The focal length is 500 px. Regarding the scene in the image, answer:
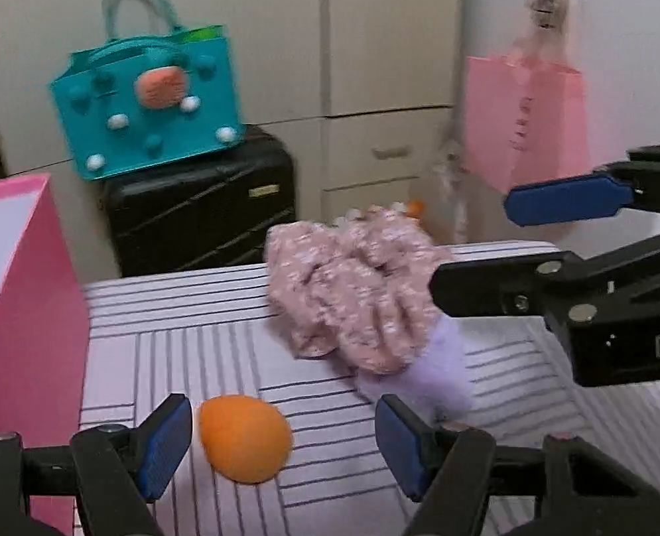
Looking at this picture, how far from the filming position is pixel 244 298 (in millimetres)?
335

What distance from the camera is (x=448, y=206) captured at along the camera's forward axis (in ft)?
3.874

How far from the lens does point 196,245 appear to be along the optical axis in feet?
2.828

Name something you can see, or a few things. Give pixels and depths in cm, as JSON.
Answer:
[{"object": "pink box", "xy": [22, 304], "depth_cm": 18.2}, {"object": "striped table", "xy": [182, 357], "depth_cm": 28.6}, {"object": "lilac cloth", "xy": [440, 374], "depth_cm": 24.8}, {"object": "orange soft ball", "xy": [246, 438], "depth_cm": 20.8}, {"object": "pink floral cloth", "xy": [351, 298], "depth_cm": 24.7}]

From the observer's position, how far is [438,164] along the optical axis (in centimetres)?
119.5

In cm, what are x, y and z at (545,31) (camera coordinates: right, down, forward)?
(40.7, -43.5, 77.8)

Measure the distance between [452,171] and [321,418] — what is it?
1012 millimetres

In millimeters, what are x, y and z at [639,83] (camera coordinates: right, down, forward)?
(498, -293, 633)

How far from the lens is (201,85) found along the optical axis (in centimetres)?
74.9

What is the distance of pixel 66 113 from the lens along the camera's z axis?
2.227 ft

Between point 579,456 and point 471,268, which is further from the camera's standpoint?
point 471,268

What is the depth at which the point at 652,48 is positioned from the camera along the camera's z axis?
1.926ft

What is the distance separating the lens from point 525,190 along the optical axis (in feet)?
0.656

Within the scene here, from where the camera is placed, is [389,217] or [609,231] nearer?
[389,217]

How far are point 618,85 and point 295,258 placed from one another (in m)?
0.714

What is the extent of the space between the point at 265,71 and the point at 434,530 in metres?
1.019

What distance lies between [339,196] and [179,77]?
1.913 feet

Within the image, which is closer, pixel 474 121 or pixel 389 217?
pixel 389 217
